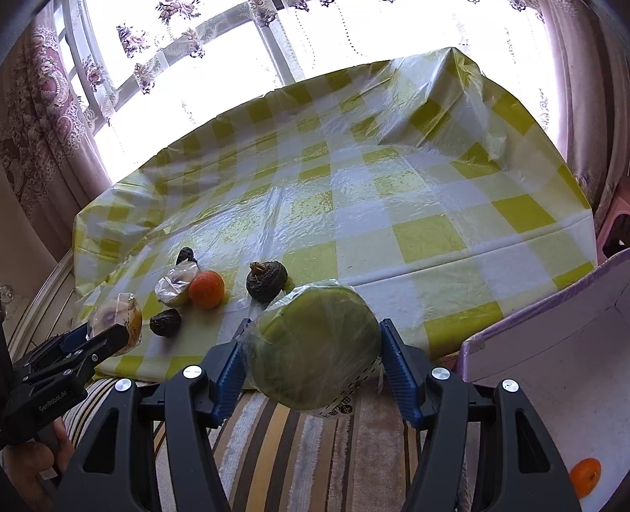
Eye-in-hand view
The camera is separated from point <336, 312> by 9.9 cm.
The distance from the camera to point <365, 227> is 24.7 cm.
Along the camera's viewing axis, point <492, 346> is 12.1 cm out.
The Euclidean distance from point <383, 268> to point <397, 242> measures 3.4 cm.
